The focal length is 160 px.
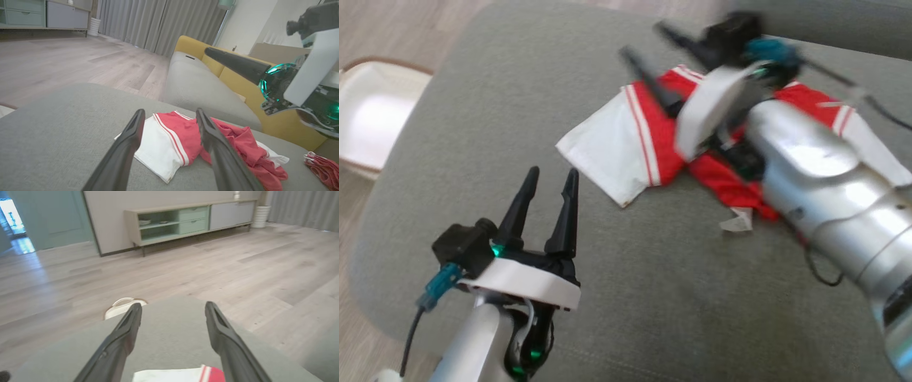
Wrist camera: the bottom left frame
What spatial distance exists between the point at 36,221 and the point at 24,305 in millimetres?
1737

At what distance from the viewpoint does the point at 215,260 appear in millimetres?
1704

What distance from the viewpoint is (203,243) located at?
2254 mm

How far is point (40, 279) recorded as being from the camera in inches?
62.04

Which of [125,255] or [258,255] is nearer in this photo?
[258,255]

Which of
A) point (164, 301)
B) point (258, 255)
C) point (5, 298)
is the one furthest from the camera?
point (258, 255)

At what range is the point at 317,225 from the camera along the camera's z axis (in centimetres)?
266.6

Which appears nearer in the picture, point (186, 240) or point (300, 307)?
point (300, 307)

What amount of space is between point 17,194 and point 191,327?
2.98 metres

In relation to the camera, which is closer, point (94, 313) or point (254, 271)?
point (94, 313)

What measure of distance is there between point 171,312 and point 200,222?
77.14 inches

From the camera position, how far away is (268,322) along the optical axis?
0.87 metres

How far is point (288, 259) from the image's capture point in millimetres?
1609

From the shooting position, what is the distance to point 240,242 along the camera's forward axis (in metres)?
2.21

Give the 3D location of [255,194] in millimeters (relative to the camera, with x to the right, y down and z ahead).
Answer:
(1519, -1629, 2820)

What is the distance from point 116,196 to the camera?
5.953 feet

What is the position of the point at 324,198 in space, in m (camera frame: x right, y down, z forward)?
(2.538, -1.453, 2.496)

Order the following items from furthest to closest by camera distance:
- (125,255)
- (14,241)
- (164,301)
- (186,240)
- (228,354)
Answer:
(14,241), (186,240), (125,255), (164,301), (228,354)

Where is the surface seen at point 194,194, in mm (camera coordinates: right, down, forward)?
(347, -1303, 2285)

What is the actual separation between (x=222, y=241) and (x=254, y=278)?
3.701 feet

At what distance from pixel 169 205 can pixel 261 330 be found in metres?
1.89

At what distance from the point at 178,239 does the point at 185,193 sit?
610 mm

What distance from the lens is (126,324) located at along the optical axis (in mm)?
89
